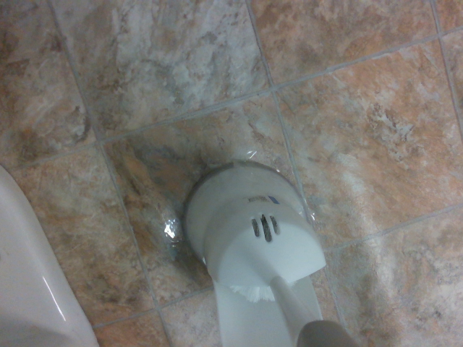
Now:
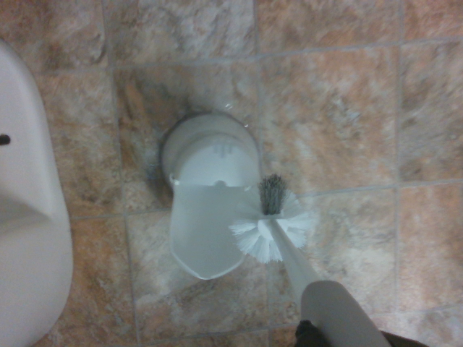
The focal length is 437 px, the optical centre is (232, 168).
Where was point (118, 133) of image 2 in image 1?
[127, 214]
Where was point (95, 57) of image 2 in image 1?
[79, 134]
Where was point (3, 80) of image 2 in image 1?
out of view
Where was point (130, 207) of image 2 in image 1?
[162, 298]
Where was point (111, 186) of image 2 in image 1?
[132, 279]
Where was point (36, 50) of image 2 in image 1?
[7, 141]
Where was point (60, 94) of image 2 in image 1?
[48, 186]
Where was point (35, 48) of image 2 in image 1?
[5, 139]
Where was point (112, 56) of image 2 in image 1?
[99, 127]
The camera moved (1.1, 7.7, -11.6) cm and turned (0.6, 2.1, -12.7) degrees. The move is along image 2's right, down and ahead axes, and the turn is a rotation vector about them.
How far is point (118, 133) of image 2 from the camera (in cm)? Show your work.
In image 1: (127, 214)
Lens distortion: small
With the camera's turn undone = (127, 214) rotated by (-0.6, -2.1, 12.7) degrees = (102, 193)
Parallax in y = 193 - 133 = 60 px
Pixels from centre = 193 - 168 = 25 px
Depth = (focal length * move down - pixels from centre * move ahead) / parallax = (437 * 7.7 - 25 * (-11.6)) / 60 = (3364.9 - (-290)) / 60 = 3654.9 / 60 = 60.9 cm
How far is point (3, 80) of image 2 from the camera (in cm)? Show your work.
In image 1: out of view, so can't triangulate
Depth by eye: about 51.0 cm
